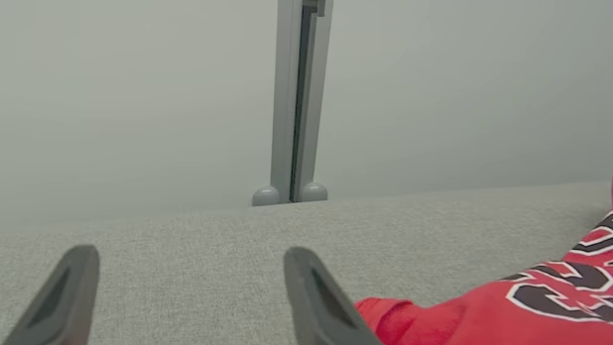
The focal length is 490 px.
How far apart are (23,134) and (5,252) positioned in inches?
11.92

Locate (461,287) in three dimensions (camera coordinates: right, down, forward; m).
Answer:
(0.091, 0.070, 0.307)

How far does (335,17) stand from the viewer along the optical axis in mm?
630

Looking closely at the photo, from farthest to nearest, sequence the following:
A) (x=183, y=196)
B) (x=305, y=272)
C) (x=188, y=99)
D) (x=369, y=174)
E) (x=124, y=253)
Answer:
(x=369, y=174), (x=183, y=196), (x=188, y=99), (x=124, y=253), (x=305, y=272)

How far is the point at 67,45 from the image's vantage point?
21.55 inches

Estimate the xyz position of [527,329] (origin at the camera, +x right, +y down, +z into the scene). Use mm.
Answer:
(92, 67, 220)

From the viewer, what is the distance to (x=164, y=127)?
623 millimetres

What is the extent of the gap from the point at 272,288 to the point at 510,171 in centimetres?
60.3

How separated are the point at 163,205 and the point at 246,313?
0.43 m

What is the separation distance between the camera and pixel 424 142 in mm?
740

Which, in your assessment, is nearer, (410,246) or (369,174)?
(410,246)

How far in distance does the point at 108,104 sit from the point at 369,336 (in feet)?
1.91

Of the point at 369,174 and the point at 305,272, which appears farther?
the point at 369,174

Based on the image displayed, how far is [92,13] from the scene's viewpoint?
1.779 feet

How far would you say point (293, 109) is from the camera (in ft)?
2.20

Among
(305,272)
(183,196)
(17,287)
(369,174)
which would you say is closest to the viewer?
(305,272)

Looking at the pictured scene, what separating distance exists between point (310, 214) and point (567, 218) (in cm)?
19.2

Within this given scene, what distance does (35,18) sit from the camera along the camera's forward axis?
1.724 feet

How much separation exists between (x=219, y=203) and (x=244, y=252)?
0.37 m

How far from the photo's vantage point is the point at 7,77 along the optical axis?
54.0 centimetres

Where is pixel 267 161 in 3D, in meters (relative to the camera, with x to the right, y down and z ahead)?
(-0.055, -0.015, 0.689)

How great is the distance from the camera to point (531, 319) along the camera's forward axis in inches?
8.98

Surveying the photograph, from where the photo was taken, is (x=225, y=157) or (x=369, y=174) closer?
(x=225, y=157)
